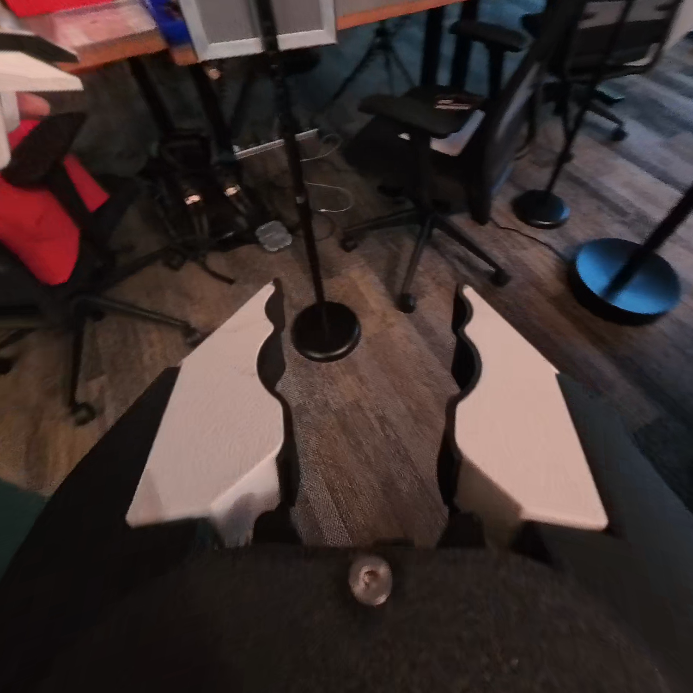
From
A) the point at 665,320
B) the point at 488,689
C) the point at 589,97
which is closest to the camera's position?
the point at 488,689

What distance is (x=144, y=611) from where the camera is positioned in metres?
0.051

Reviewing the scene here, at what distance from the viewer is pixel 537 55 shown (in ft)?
2.138

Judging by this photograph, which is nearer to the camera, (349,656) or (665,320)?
(349,656)

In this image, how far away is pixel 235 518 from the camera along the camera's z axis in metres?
0.069

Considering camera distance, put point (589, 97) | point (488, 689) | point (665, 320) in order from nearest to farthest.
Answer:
1. point (488, 689)
2. point (589, 97)
3. point (665, 320)

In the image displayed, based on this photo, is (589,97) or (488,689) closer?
(488,689)

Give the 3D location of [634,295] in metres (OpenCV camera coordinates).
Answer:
(1.028, -0.189, 1.250)

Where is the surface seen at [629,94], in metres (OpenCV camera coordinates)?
(1.740, -1.560, 2.059)

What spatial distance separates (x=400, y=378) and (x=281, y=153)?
1421mm

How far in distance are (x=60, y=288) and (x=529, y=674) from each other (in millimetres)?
1130

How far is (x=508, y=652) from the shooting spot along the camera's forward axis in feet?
0.148

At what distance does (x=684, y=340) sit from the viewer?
4.055ft

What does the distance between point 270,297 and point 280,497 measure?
0.064 metres

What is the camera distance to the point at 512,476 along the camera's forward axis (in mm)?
67

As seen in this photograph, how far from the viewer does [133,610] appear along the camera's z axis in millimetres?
52

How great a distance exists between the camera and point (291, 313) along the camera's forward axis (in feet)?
4.624

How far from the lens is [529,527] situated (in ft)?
0.205

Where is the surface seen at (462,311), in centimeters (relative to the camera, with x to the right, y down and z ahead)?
(3.8, -1.2, 11.9)

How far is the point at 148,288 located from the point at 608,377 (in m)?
1.716

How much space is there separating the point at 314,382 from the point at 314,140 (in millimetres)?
1440
